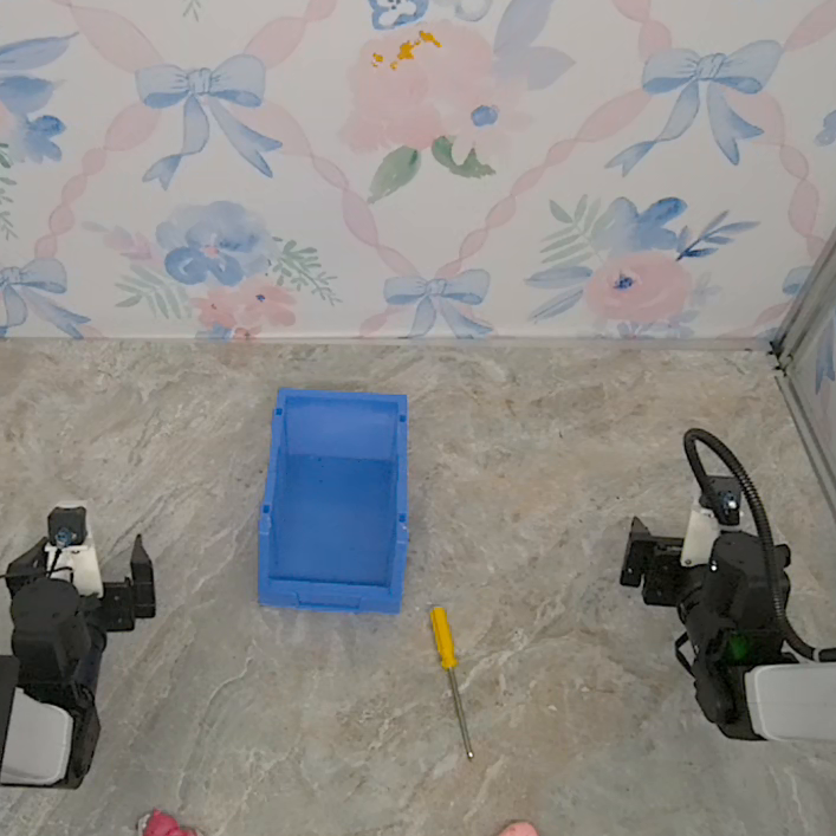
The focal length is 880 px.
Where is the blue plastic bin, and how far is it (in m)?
(337, 500), 1.072 m
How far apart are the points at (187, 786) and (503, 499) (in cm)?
48.7
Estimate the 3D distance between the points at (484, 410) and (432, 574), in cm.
25.9
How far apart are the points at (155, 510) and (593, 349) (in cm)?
63.8
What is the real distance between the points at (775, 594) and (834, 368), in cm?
62.0
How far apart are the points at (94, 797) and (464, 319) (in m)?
0.768
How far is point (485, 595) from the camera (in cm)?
98.6
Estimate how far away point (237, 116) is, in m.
1.003
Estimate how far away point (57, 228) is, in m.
1.116
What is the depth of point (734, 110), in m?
0.991
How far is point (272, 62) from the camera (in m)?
0.957
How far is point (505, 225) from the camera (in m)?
1.112
